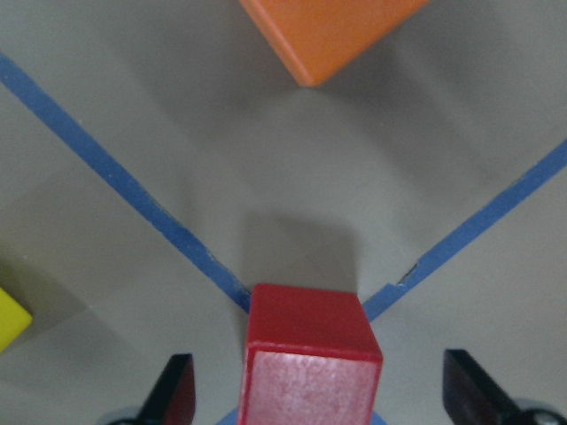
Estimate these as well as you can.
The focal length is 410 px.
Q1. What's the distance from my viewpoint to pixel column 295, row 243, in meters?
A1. 0.185 m.

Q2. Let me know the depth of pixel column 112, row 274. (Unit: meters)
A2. 0.187 m.

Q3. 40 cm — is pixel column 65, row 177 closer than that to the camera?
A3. Yes.

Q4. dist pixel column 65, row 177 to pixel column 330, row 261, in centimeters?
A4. 12.1 cm.

